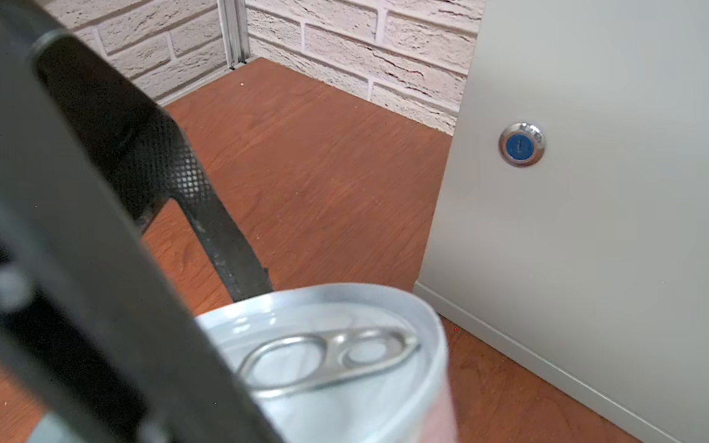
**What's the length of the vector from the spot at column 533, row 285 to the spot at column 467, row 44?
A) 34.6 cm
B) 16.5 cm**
A)

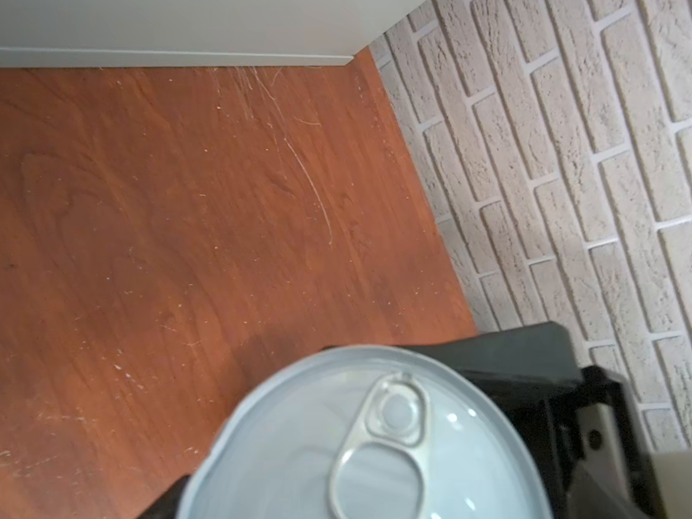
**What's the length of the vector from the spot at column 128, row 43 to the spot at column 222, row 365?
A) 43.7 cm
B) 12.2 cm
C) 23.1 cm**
C)

